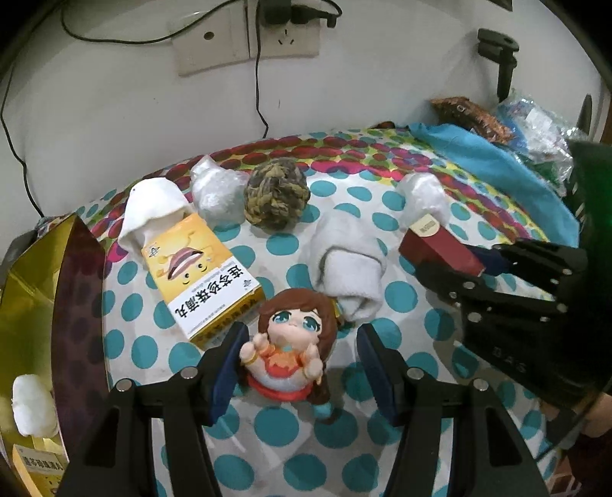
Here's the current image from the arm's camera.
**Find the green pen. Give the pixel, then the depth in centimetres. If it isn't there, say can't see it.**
can't see it

